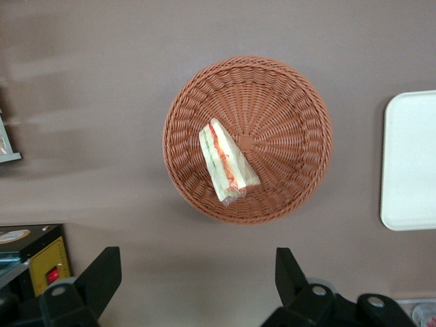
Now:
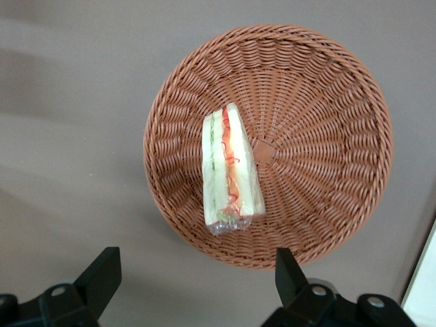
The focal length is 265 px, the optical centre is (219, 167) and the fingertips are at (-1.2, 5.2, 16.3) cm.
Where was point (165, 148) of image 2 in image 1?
[179, 162]
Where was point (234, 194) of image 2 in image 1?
[231, 177]
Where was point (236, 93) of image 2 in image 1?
[214, 109]
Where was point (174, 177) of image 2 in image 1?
[192, 179]
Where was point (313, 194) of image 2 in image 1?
[290, 159]
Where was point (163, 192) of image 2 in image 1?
[188, 191]
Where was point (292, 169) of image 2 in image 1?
[269, 148]
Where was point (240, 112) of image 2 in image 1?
[221, 122]
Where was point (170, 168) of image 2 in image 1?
[187, 174]
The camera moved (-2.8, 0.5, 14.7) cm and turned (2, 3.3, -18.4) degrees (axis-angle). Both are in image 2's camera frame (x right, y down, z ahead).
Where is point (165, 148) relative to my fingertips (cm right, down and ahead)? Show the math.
Same point in image 1: (179, 162)
Lens distortion: small
Corrected for the turn = (179, 162) rotated by (-2, -3.3, 18.4) degrees = (166, 156)
Shift in y = 156 - 148 = 8 px, too small to triangulate
Depth by eye: about 33.6 cm
Right of the camera = (x - centre x) * depth / focal length = (165 - 219) * 33.6 / 265 = -6.8 cm
Down from the camera = (y - centre y) * depth / focal length = (148 - 167) * 33.6 / 265 = -2.4 cm
From the fingertips = (right, down, depth) - fingertips = (-6.8, -2.4, 33.6) - (-1.2, 5.2, 16.3) = (-5.6, -7.6, 17.3) cm
If I closed now, would that point be between the fingertips? no
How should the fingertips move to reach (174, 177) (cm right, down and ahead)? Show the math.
Same point in image 1: (192, 179)
Lens distortion: small
Corrected for the turn = (192, 179) rotated by (-2, -3.3, 18.4) degrees = (173, 177)
Shift in x = 173 - 174 = -1 px, too small to triangulate
Depth by eye: about 35.1 cm
Right of the camera = (x - centre x) * depth / focal length = (174 - 219) * 35.1 / 265 = -6.0 cm
Down from the camera = (y - centre y) * depth / focal length = (177 - 167) * 35.1 / 265 = 1.3 cm
From the fingertips = (right, down, depth) - fingertips = (-6.0, 1.3, 35.1) - (-1.2, 5.2, 16.3) = (-4.8, -3.9, 18.8) cm
If I closed now, would that point be between the fingertips? no
